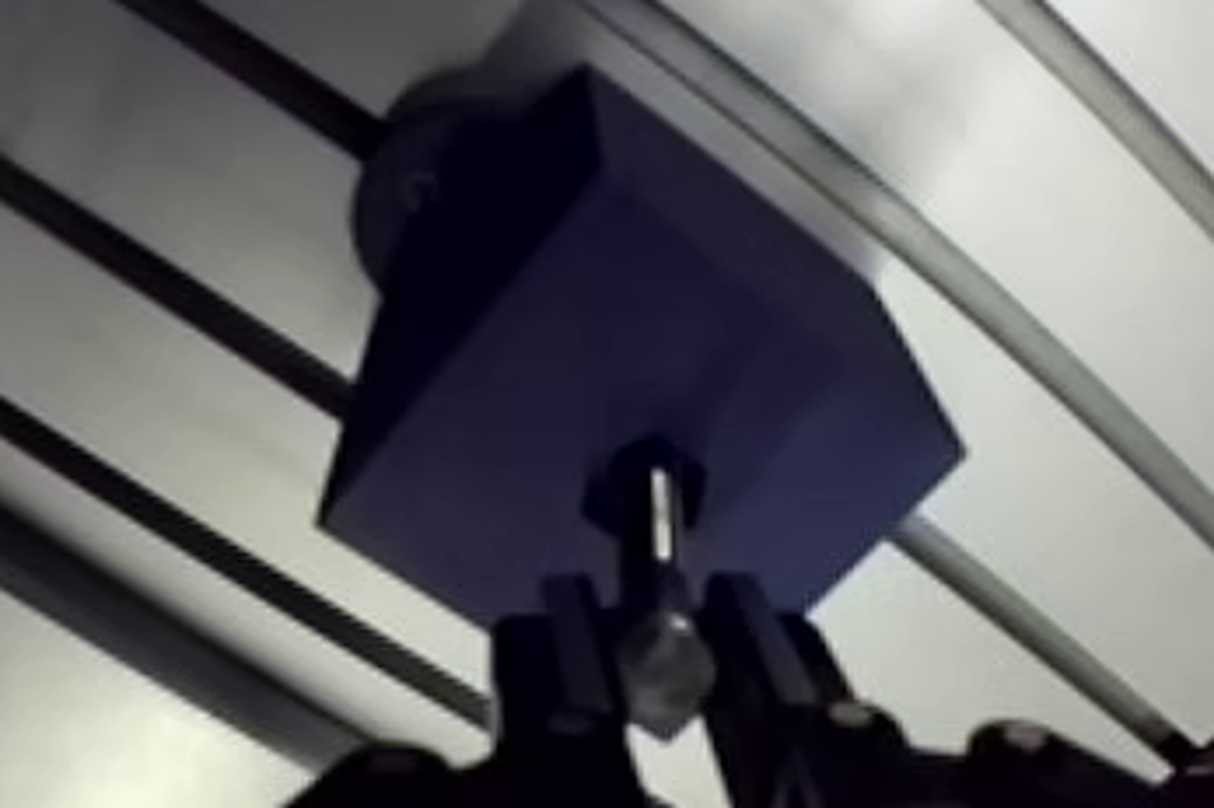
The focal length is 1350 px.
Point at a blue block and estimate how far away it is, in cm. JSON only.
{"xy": [620, 313], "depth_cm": 19.1}
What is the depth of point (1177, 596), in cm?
28.8
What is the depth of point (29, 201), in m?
0.271
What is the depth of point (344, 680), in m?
0.322
